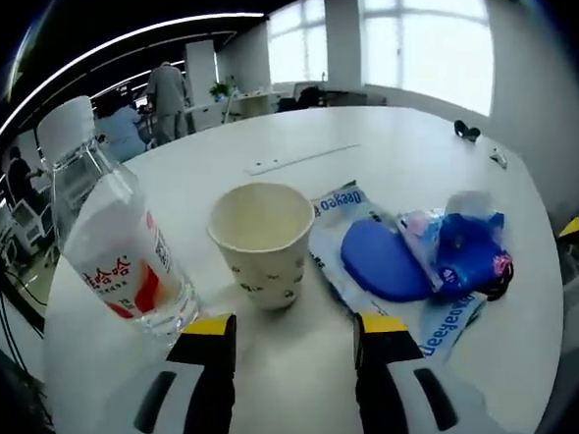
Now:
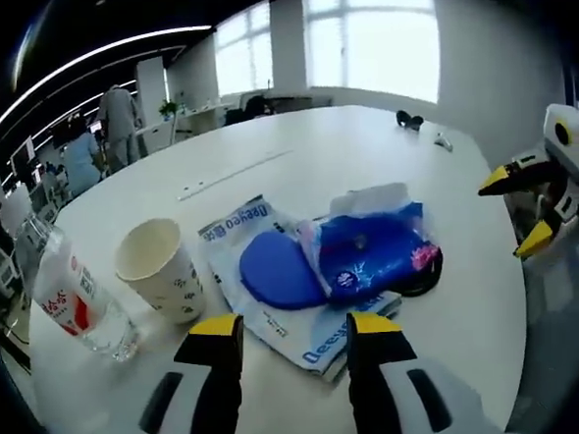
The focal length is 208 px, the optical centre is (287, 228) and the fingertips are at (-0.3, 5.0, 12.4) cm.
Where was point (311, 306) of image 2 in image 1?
[415, 300]
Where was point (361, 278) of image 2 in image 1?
[460, 276]
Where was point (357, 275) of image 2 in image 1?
[457, 273]
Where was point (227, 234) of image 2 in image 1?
[321, 215]
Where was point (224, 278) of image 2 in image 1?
[326, 262]
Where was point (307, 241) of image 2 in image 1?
[412, 234]
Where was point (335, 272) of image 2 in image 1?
[439, 267]
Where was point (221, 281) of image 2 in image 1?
[324, 265]
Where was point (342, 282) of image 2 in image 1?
[447, 277]
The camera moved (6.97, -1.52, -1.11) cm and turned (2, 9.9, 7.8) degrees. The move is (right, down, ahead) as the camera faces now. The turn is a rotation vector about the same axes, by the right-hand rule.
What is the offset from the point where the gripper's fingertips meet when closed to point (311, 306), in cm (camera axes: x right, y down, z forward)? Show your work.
Same point in image 1: (415, 300)
Lens distortion: too large to triangulate
Depth by eye ≈ 17.2 cm
Right of the camera ≈ 2.1 cm
Down from the camera ≈ 6.8 cm
From the fingertips = (right, down, depth) - fingertips = (2.1, 6.8, 17.2) - (-0.3, 5.0, 12.4) = (2.4, 1.8, 4.8) cm
Between the fingers? no
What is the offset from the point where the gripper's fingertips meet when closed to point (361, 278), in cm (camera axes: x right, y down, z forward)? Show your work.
Same point in image 1: (460, 276)
Lens distortion: too large to triangulate
Depth by eye ≈ 17.1 cm
Right of the camera ≈ 6.5 cm
Down from the camera ≈ 4.4 cm
From the fingertips = (right, down, depth) - fingertips = (6.5, 4.4, 17.1) - (-0.3, 5.0, 12.4) = (6.8, -0.6, 4.7) cm
Between the fingers? no
